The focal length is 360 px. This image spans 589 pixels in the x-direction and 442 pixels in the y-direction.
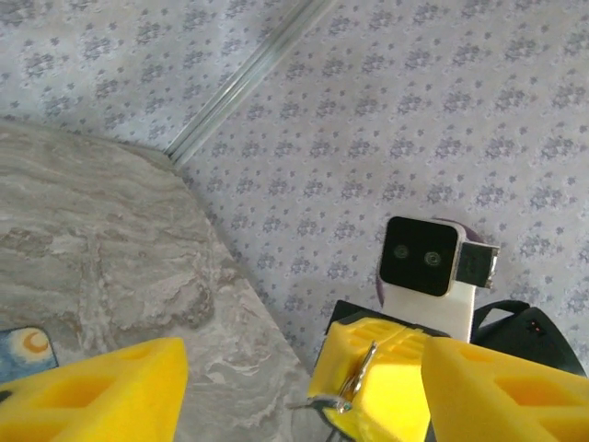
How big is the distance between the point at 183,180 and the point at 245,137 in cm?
20.2

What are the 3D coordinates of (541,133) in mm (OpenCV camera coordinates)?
(425, -153, 626)

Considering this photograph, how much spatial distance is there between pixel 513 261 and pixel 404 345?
23.58 inches

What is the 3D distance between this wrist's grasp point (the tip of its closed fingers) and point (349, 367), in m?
0.047

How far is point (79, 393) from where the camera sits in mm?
72

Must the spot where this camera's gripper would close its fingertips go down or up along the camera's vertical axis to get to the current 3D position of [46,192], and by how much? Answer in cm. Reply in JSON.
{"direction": "up", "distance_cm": 7.8}

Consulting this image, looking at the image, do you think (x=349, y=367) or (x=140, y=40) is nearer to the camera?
(x=349, y=367)

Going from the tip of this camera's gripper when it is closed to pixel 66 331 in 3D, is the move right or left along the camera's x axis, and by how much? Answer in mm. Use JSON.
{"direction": "left", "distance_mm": 279}

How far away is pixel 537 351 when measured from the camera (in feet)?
0.754

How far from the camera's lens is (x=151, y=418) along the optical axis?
2.91 inches

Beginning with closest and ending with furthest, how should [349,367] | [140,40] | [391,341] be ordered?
[349,367] → [391,341] → [140,40]

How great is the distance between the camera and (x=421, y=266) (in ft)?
0.670

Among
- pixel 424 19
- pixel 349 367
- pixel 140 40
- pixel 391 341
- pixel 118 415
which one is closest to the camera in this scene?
pixel 118 415

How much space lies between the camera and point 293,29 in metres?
0.787

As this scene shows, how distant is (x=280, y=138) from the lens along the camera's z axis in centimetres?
82.8

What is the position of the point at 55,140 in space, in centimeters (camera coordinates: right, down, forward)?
(-42.0, -14.0, 61.7)

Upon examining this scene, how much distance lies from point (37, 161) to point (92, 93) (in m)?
0.170

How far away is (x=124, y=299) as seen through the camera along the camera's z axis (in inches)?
20.39

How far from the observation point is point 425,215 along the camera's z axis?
706 mm

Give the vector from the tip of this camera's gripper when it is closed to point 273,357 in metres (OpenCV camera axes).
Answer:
(-0.050, 0.226, 0.597)

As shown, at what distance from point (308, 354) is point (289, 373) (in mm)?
119

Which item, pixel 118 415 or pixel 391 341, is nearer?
pixel 118 415

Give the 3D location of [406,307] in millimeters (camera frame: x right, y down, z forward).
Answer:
(63, 50, 210)

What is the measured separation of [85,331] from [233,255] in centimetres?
45.4

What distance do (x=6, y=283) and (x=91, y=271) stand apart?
0.105 m

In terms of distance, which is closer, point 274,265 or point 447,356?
point 447,356

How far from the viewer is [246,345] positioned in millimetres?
651
